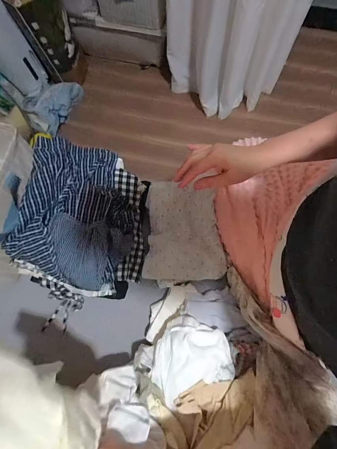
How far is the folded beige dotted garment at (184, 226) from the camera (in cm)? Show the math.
Edge pixels: (175, 182), (175, 282)
Real size ~ 22.5 cm
Size in the image = 282 - 182 = 100 px
Focal length ~ 250 px
Depth = focal length * real size / size in the image = 250 * 22.5 / 100 = 56.2 cm
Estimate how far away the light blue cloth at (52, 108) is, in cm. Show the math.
Edge pixels: (70, 82), (37, 131)
Real size ~ 30.1 cm
Size in the image = sqrt((70 - 37)**2 + (131 - 82)**2) = 59 px
Depth = focal length * real size / size in the image = 250 * 30.1 / 59 = 127.5 cm
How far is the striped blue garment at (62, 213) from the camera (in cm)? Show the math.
Edge pixels: (103, 149), (60, 281)
Real size ~ 27.8 cm
Size in the image = sqrt((103 - 60)**2 + (281 - 149)**2) = 139 px
Depth = focal length * real size / size in the image = 250 * 27.8 / 139 = 50.0 cm
